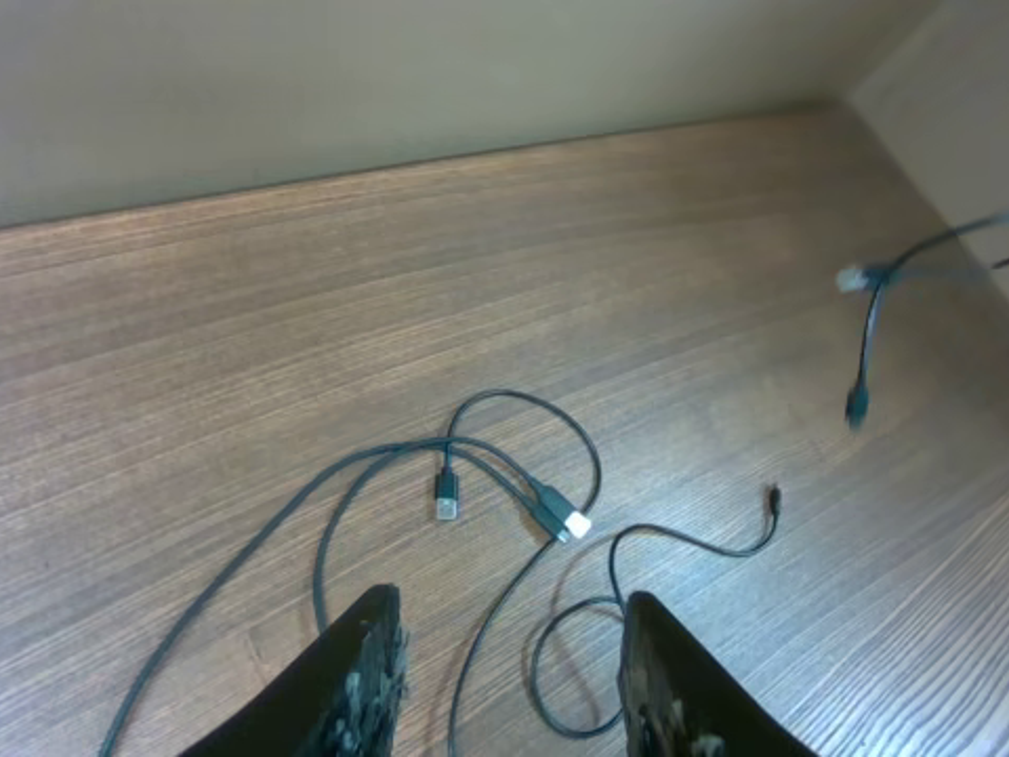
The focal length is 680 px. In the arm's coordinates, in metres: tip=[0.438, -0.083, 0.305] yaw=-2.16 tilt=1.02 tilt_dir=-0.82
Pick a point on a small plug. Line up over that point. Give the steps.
Small plug: at (446, 480)
Going straight down, the gripper lands at: (302, 730)
Gap right in the image: about 0.067 m
Gap up in the image: about 0.148 m
Image right, in the arm's axes = (cos(yaw), sin(yaw)) = (cos(-2.16), sin(-2.16)) = (-0.556, -0.831)
Image up, in the arm's axes = (-sin(yaw), cos(yaw)) = (0.831, -0.556)
Move = gap right * image right + gap up * image up = 0.067 * (-0.556, -0.831) + 0.148 * (0.831, -0.556) = (0.086, -0.138) m
New position = tip + move = (0.438, -0.083) + (0.086, -0.138) = (0.524, -0.221) m
Length of the move = sqrt(0.086^2 + (-0.138)^2) = 0.163 m
Lined up before the move (within 0.02 m)? 0.163 >= 0.02, so no
